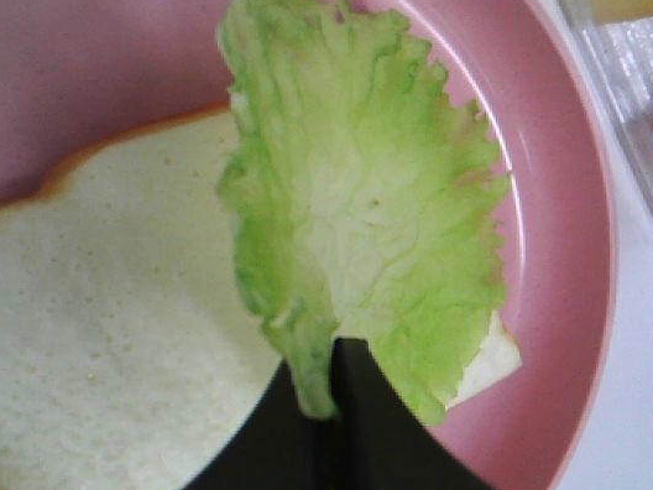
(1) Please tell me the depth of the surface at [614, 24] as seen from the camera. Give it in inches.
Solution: 7.8 inches.
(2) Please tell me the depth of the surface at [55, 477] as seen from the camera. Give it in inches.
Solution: 5.3 inches.
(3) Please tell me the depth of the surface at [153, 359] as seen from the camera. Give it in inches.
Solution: 5.5 inches.
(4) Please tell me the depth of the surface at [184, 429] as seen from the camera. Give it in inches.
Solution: 5.8 inches.
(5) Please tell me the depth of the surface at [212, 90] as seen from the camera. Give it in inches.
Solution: 6.1 inches.
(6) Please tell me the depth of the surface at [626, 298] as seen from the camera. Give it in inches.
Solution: 9.3 inches.
